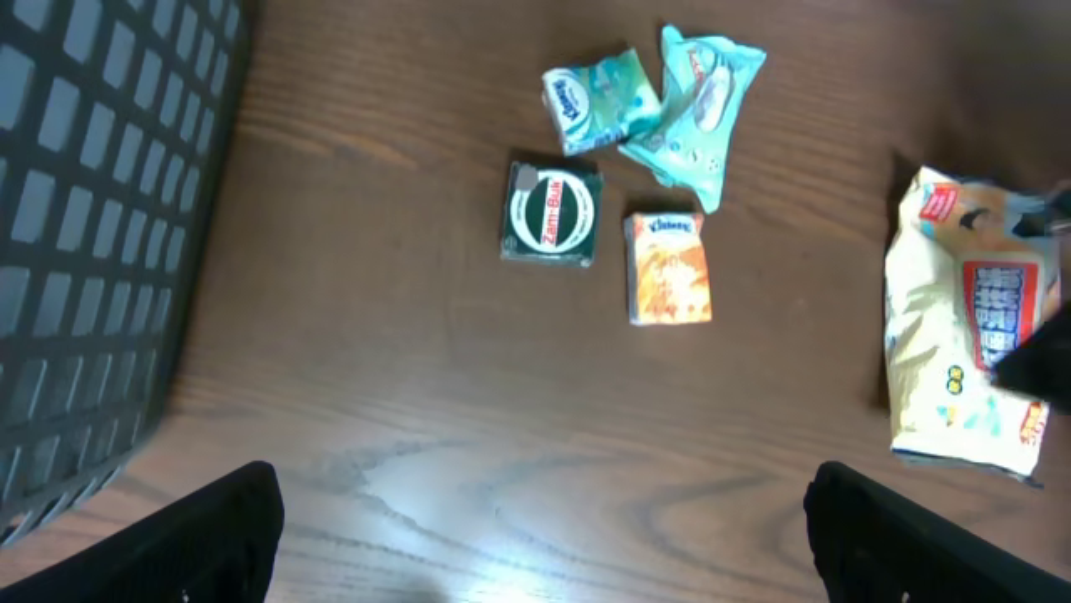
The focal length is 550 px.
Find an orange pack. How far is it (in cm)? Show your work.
Pixel: (666, 258)
Edge pixels: (664, 213), (671, 323)
Span in pixels = sqrt((671 - 664)^2 + (323 - 213)^2) = 110 px
Real span: about 7.3 cm
Distance = focal length * real span / span in pixels = 550 * 7.3 / 110 = 36.5 cm
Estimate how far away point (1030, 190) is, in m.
0.422
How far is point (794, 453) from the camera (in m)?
0.390
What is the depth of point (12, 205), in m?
0.190
